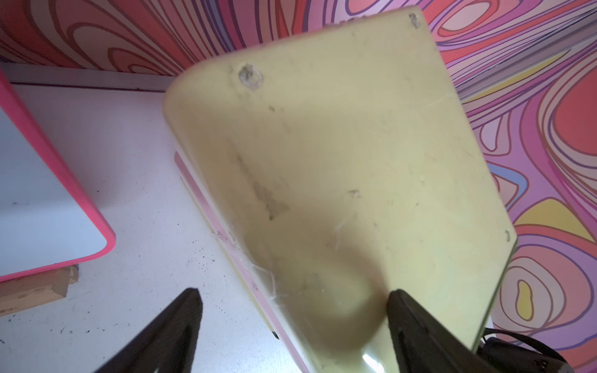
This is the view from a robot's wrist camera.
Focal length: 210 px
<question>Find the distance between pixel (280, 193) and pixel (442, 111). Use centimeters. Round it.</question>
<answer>~14 centimetres</answer>
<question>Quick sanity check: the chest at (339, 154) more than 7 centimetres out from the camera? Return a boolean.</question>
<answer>true</answer>
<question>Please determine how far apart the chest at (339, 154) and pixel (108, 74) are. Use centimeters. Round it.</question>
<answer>~34 centimetres</answer>
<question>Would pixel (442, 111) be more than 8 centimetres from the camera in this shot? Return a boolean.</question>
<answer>true</answer>
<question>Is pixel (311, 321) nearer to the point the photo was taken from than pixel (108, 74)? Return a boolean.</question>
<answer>true</answer>
